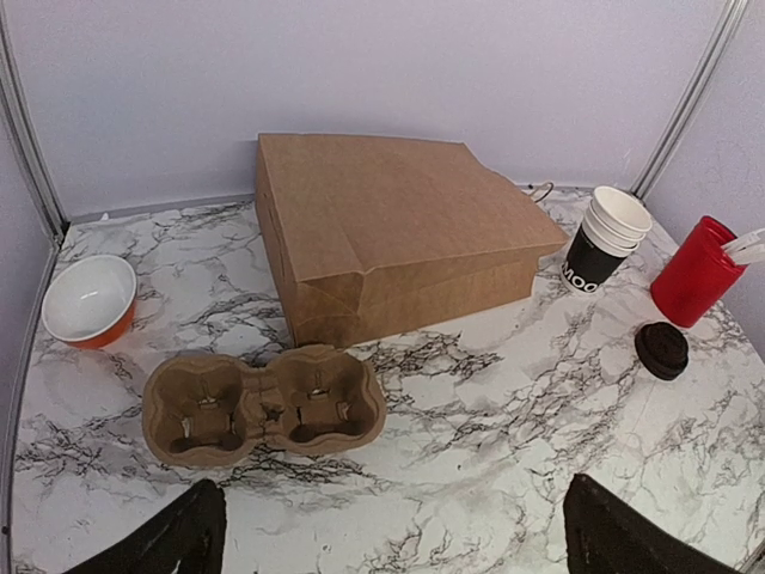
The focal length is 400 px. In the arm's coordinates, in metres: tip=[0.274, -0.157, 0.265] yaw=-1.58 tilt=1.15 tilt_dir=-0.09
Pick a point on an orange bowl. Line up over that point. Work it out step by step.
Orange bowl: at (90, 301)
Going straight down, the gripper lands at: (340, 558)
Gap right in the image ≈ -0.306 m
Gap up in the image ≈ 0.217 m
Image right, in the arm's axes = (cos(yaw), sin(yaw)) = (cos(-1.58), sin(-1.58)) = (-0.009, -1.000)
Image up, in the arm's axes = (-sin(yaw), cos(yaw)) = (1.000, -0.009)
Move = gap right · image right + gap up · image up = -0.306 · (-0.009, -1.000) + 0.217 · (1.000, -0.009) = (0.220, 0.304) m
Target = tip + move = (0.274, -0.157) + (0.220, 0.304) = (0.494, 0.147) m
Distance to move = √(0.220² + 0.304²) = 0.375 m
Lined up before the move (within 0.02 m)? 0.375 ≥ 0.02, so no
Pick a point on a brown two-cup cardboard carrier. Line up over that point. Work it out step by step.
Brown two-cup cardboard carrier: at (263, 403)
Going straight down, the gripper lands at: (340, 558)
Gap right in the image ≈ -0.073 m
Gap up in the image ≈ 0.120 m
Image right, in the arm's axes = (cos(yaw), sin(yaw)) = (cos(-1.58), sin(-1.58)) = (-0.009, -1.000)
Image up, in the arm's axes = (-sin(yaw), cos(yaw)) = (1.000, -0.009)
Move = gap right · image right + gap up · image up = -0.073 · (-0.009, -1.000) + 0.120 · (1.000, -0.009) = (0.121, 0.072) m
Target = tip + move = (0.274, -0.157) + (0.121, 0.072) = (0.395, -0.085) m
Distance to move = √(0.121² + 0.072²) = 0.141 m
Lined up before the move (within 0.02 m)? 0.141 ≥ 0.02, so no
